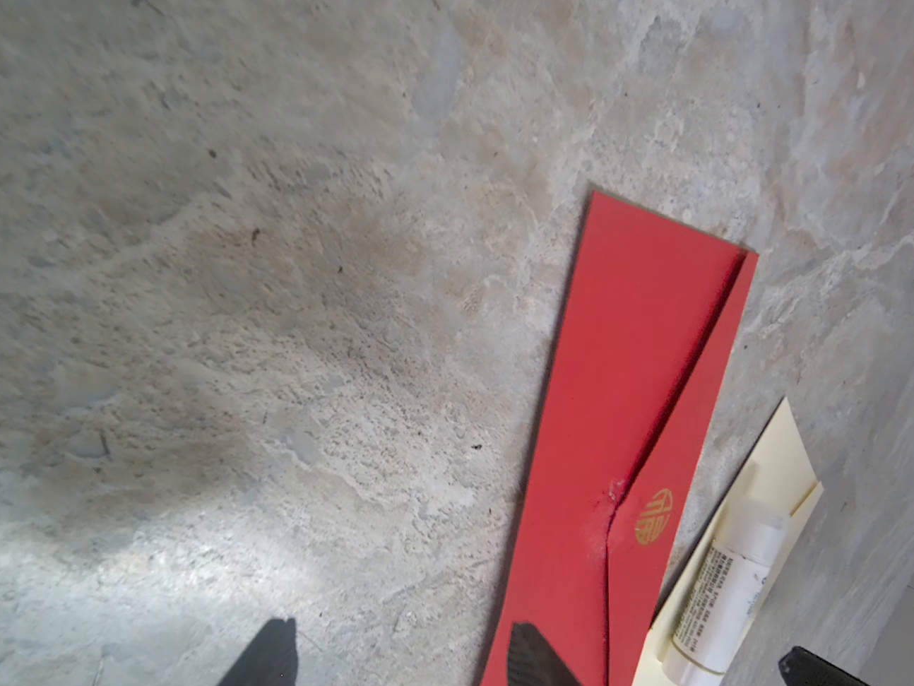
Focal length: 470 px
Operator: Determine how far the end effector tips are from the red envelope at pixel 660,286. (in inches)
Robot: about 5.8 in
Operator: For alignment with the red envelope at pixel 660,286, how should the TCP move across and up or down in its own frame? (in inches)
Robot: 3.8 in right, then 1.4 in up
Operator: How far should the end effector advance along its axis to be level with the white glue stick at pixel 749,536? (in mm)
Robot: about 124 mm
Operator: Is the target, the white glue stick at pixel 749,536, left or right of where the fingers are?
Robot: right
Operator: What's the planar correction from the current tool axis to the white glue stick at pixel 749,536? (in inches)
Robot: 7.4 in right, then 3.8 in down
